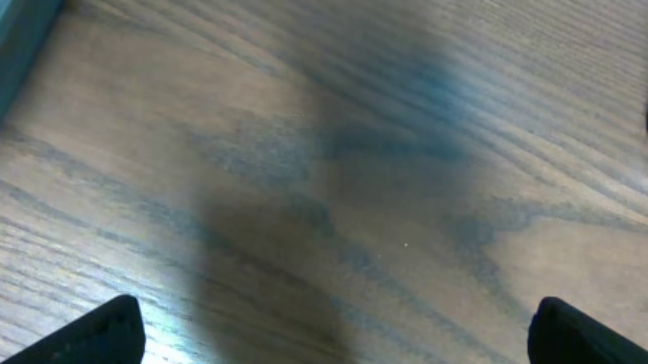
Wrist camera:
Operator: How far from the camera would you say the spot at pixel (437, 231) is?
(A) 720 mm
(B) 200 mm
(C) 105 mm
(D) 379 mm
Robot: B
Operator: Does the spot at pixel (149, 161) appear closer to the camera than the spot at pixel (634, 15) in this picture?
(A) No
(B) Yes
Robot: B
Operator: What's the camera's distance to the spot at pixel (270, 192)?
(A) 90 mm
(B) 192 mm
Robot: B
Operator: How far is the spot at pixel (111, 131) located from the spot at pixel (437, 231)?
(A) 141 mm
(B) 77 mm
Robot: A
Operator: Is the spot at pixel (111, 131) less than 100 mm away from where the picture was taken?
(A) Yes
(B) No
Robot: B
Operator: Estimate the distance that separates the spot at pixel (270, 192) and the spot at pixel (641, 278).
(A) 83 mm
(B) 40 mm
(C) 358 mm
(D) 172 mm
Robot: D
